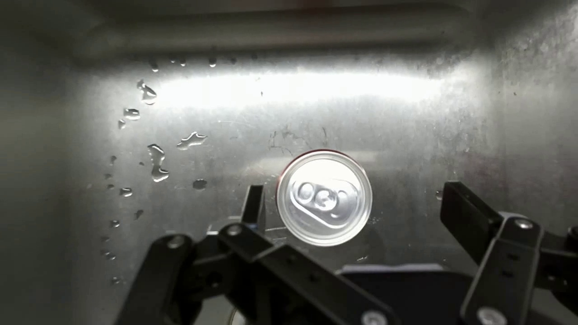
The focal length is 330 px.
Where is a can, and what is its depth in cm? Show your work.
Position in the image: (323, 186)
Endpoints: (276, 190), (371, 205)
Span in the image = √((371 - 276)² + (205 - 190)²) = 96 px
Physical span ≈ 5.4 cm
Depth = focal length × physical span / span in the image = 330 × 5.4 / 96 = 18.6 cm
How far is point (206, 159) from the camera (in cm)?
29.2
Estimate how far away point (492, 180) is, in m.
0.278
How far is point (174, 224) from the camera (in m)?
0.293
